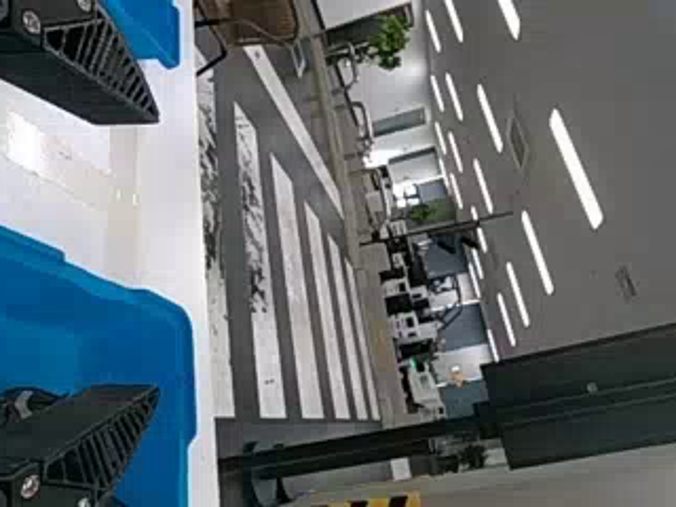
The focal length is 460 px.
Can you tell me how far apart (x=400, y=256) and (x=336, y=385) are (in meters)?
4.77

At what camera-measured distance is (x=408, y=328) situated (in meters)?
8.96

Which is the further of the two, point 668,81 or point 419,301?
point 419,301

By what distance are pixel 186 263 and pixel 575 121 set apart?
4537 millimetres

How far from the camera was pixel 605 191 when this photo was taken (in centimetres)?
402.9

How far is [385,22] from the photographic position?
25.737 feet

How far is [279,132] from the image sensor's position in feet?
14.80

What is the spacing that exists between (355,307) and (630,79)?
4282 mm

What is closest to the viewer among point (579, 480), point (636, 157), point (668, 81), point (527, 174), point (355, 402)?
point (579, 480)

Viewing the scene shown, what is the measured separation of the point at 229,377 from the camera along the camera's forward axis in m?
2.29

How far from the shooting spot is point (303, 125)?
5.75m

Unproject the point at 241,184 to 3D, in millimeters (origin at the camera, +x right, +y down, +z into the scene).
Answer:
(-654, -467, 3099)

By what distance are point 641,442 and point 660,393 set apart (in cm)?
19.7

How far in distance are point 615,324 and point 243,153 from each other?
383.2 centimetres

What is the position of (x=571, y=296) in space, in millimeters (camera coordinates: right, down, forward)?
(2820, 524, 5601)

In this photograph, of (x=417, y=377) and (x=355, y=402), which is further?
(x=417, y=377)

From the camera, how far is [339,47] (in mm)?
7928

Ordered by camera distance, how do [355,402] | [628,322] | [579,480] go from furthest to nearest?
[355,402]
[628,322]
[579,480]

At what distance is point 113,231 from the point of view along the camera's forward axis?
0.48 meters

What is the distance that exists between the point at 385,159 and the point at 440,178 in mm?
990

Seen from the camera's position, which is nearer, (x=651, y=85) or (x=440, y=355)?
(x=651, y=85)

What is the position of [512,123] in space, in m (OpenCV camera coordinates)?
(2.363, -1.768, 6.262)

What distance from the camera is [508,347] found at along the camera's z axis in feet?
29.94
